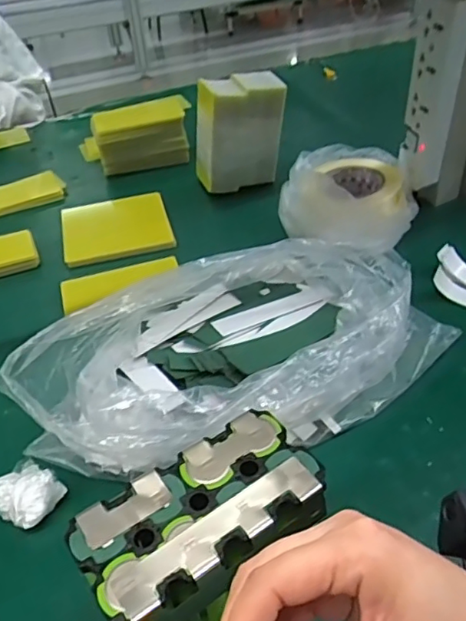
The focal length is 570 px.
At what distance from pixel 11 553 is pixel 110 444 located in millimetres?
131

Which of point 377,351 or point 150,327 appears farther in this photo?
point 150,327

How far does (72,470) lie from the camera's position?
490 millimetres

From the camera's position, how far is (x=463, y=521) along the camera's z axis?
0.288 m

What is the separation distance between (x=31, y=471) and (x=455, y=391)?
0.389 m

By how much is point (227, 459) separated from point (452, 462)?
0.795ft

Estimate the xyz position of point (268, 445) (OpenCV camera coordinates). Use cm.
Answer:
(2.1, 8.0, 33.3)

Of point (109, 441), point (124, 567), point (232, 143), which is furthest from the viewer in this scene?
point (232, 143)

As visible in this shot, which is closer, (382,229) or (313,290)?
(313,290)

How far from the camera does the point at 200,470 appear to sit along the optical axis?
0.325 metres

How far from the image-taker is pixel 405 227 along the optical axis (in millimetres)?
704

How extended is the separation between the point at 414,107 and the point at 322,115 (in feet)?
1.657

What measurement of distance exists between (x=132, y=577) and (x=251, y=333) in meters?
0.312

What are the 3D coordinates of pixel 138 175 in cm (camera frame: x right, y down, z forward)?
(-15.2, -21.8, 92.4)

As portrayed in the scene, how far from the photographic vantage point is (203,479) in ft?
1.051

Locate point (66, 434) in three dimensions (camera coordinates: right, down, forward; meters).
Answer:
(-0.125, 0.093, 0.424)

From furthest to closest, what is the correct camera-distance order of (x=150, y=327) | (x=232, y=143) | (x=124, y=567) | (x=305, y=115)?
1. (x=305, y=115)
2. (x=232, y=143)
3. (x=150, y=327)
4. (x=124, y=567)

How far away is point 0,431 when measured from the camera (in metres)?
0.527

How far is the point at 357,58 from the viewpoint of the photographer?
105.5 centimetres

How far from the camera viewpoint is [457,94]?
65.3cm

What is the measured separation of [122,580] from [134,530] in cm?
2.6

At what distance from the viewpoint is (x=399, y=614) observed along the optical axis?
0.683ft

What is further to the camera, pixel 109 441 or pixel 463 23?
pixel 463 23
